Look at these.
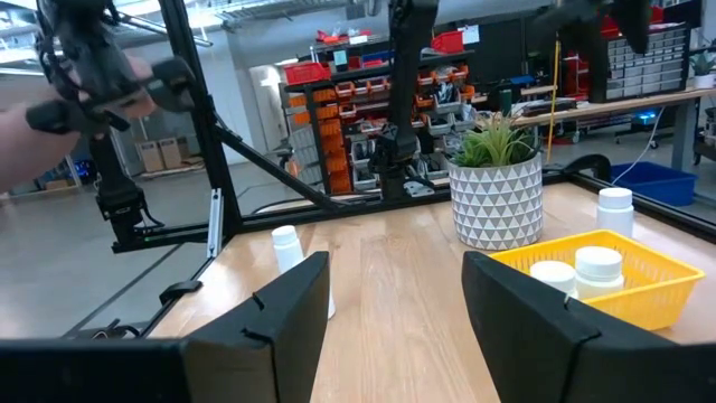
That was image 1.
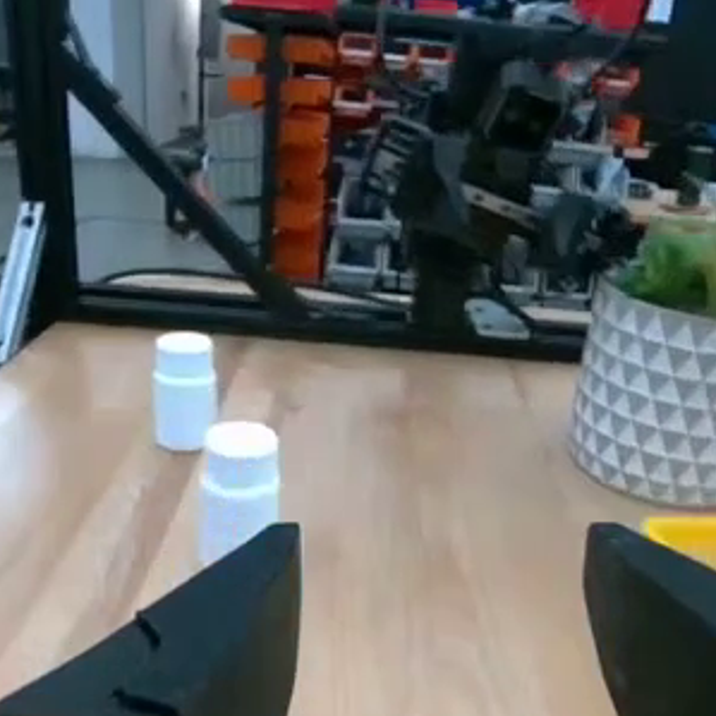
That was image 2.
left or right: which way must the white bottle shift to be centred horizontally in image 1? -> Left.
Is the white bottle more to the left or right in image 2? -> Left.
